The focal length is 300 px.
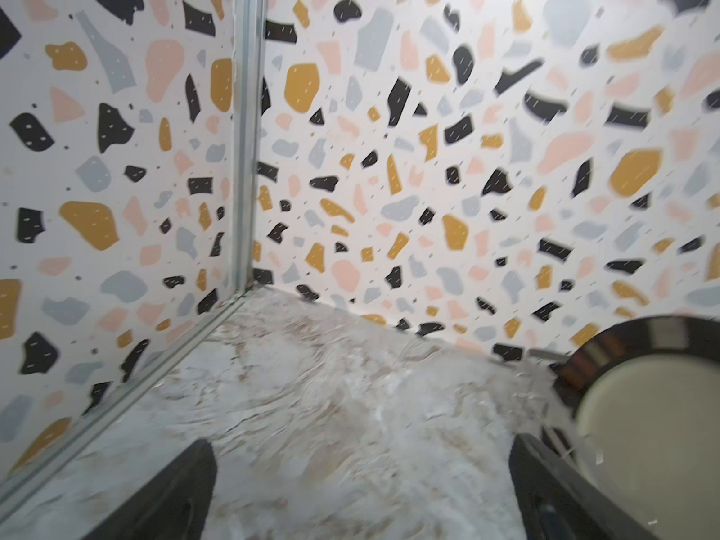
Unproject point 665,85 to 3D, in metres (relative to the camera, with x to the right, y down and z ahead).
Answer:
(0.398, -0.223, 0.403)

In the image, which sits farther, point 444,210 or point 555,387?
point 444,210

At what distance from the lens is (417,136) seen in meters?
0.477

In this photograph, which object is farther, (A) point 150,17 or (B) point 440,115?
(B) point 440,115

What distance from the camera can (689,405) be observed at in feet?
0.918

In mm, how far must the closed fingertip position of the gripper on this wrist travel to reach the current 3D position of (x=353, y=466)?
260

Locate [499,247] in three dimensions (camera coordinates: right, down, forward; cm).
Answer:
(23.6, -3.3, 51.0)

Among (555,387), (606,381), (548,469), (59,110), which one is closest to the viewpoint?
(548,469)

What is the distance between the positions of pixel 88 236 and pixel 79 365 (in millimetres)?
135

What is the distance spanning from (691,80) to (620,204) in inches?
5.95

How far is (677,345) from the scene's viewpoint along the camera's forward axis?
10.61 inches

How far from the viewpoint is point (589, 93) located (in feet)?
1.378

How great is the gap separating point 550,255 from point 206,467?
21.76 inches

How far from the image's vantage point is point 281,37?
46.5 centimetres

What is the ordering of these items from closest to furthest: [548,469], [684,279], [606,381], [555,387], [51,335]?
1. [548,469]
2. [51,335]
3. [606,381]
4. [555,387]
5. [684,279]

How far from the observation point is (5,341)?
262 mm

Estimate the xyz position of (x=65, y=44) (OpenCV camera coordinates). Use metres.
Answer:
(-0.248, -0.178, 0.266)

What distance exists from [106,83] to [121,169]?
0.248 feet

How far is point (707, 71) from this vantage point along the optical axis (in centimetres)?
39.1

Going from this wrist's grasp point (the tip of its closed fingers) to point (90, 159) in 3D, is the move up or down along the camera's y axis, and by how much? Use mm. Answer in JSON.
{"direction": "up", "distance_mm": 156}

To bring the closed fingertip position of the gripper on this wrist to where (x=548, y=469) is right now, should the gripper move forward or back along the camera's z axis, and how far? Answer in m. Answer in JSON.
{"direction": "back", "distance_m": 0.018}

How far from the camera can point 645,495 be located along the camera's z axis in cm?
27.7

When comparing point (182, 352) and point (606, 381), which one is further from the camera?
point (182, 352)

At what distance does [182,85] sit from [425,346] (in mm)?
500

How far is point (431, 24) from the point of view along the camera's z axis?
0.427 metres

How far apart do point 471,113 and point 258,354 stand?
1.471 ft

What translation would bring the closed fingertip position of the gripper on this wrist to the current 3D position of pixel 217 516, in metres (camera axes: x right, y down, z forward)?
(-0.121, 0.141, 0.157)
